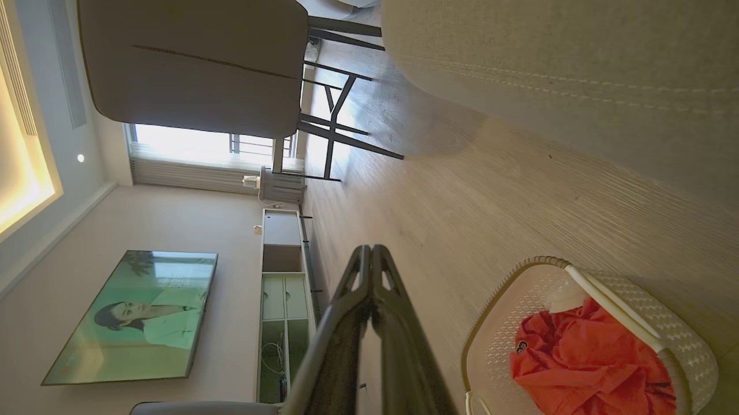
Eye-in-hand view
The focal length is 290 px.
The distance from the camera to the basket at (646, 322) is 260mm.
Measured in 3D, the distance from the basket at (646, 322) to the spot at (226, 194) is 4424mm.
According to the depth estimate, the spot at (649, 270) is 363mm from the camera.
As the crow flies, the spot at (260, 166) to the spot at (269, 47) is 3496mm.
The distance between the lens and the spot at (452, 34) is 235mm.
